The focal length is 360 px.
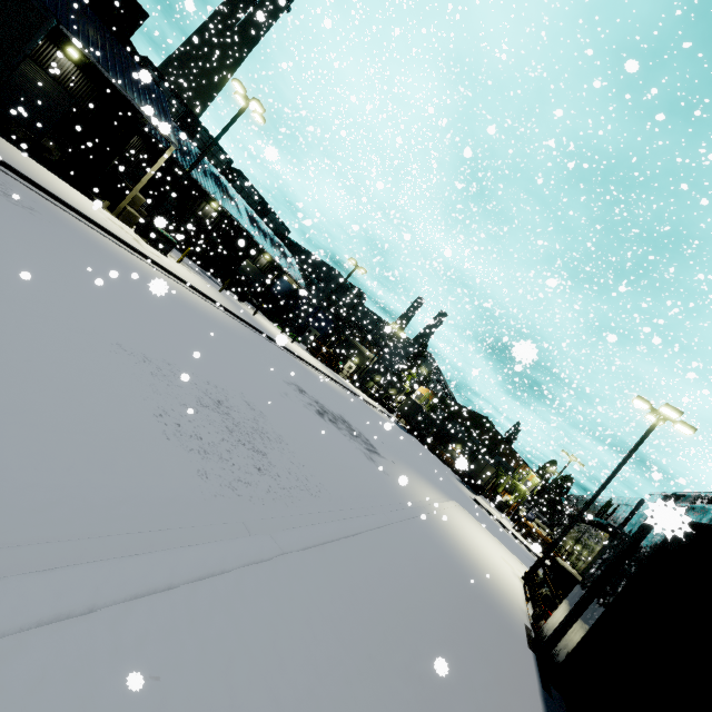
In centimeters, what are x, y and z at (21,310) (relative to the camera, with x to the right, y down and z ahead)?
(-508, -69, 541)

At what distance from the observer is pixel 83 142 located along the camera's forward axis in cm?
2317

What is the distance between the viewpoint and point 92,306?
754 centimetres

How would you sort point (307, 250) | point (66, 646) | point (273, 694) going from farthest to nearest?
1. point (307, 250)
2. point (273, 694)
3. point (66, 646)

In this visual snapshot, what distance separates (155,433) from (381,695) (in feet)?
14.0

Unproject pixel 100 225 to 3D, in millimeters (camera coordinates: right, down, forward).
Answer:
(-10416, -5333, 14523)

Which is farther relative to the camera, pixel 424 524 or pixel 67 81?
pixel 67 81

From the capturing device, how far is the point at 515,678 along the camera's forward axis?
6.39 meters

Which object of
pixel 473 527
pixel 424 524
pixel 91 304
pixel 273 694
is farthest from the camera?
pixel 473 527

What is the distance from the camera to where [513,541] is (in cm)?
3012

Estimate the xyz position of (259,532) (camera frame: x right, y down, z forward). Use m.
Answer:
(-1.32, 2.42, 4.88)

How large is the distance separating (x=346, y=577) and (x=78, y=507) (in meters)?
3.52

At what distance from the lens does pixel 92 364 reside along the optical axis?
5582mm

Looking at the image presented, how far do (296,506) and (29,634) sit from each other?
4673 mm

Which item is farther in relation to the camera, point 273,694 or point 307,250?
point 307,250

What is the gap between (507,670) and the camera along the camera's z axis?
645 cm

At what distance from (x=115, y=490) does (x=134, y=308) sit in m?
7.07

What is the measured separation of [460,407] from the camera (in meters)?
62.2

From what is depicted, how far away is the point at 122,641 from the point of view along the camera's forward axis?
7.76ft

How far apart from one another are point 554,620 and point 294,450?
7.78 meters

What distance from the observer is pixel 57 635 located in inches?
84.4

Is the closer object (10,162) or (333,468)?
(333,468)

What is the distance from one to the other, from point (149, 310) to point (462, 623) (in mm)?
10795
